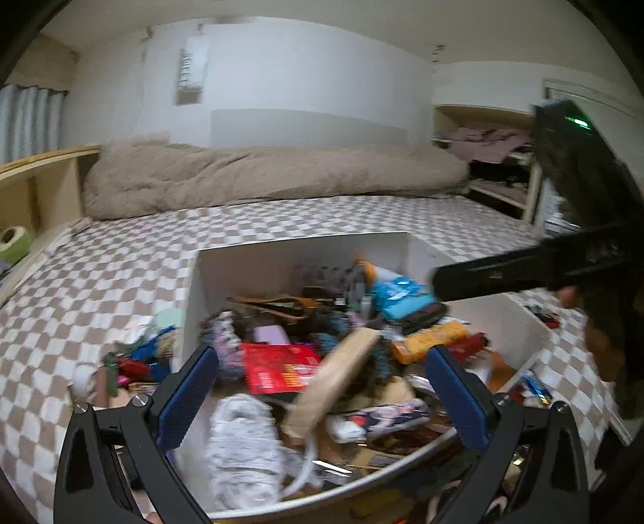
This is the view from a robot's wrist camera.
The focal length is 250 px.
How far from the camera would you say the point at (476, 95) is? 96.1 centimeters
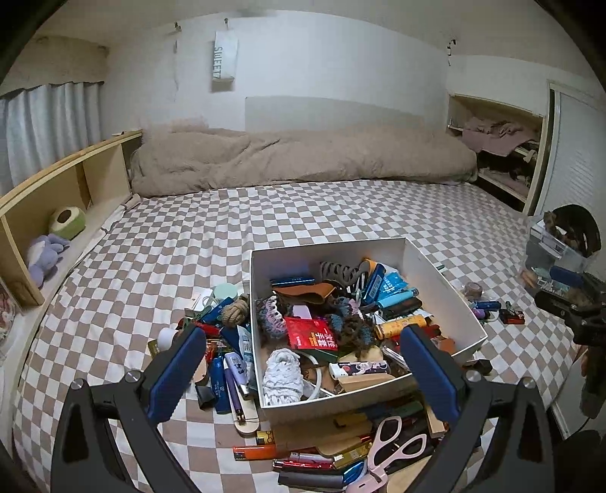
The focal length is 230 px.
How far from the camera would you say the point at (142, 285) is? 44.7 centimeters
